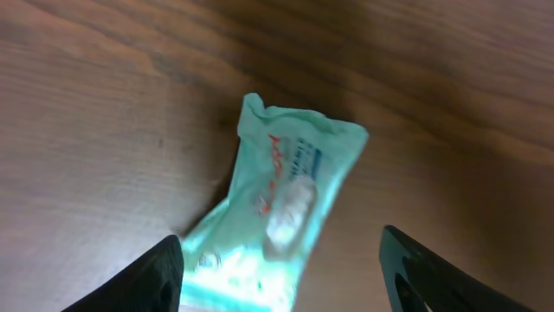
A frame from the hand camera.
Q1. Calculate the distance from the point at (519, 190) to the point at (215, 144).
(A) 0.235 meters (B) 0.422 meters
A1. A

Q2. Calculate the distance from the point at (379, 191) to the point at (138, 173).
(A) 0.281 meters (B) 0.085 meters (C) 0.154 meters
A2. C

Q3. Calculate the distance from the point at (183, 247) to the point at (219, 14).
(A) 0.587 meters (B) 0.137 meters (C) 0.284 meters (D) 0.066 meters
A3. B

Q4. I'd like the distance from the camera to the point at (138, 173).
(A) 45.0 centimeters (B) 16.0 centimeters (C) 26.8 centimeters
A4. B

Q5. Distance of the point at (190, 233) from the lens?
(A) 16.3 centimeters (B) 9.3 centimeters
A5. A

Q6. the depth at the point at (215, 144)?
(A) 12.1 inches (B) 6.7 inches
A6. B

